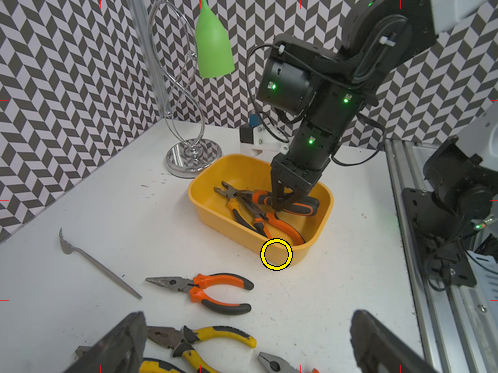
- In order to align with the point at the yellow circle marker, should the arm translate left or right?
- Right.
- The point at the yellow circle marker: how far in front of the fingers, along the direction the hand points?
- 19.6 cm.
